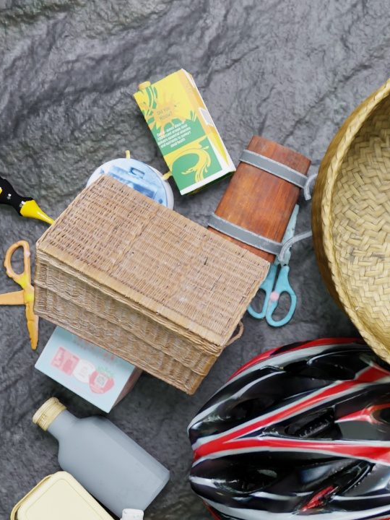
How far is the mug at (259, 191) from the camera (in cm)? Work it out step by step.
Opposite edges: (285, 146), (240, 245)
Real size parallel to the image plane ≈ 11.2 cm
Size in the image = sqrt((285 - 240)^2 + (245 - 146)^2) = 109 px
Focal length ≈ 660 px
Depth = focal length * real size / size in the image = 660 * 11.2 / 109 = 67.8 cm
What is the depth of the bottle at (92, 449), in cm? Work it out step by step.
Opposite edges: (41, 405), (153, 501)
Real size parallel to the image plane ≈ 16.6 cm
Size in the image = sqrt((153 - 41)^2 + (501 - 405)^2) = 148 px
Depth = focal length * real size / size in the image = 660 * 16.6 / 148 = 74.0 cm
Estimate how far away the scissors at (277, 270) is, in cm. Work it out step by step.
Opposite edges: (298, 205), (248, 313)
Real size parallel to the image plane ≈ 13.0 cm
Size in the image = sqrt((298 - 248)^2 + (313 - 205)^2) = 119 px
Depth = focal length * real size / size in the image = 660 * 13.0 / 119 = 72.1 cm
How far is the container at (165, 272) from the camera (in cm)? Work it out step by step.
Opposite edges: (42, 235), (238, 338)
Real size parallel to the image plane ≈ 21.3 cm
Size in the image = sqrt((238 - 42)^2 + (338 - 235)^2) = 221 px
Depth = focal length * real size / size in the image = 660 * 21.3 / 221 = 63.6 cm
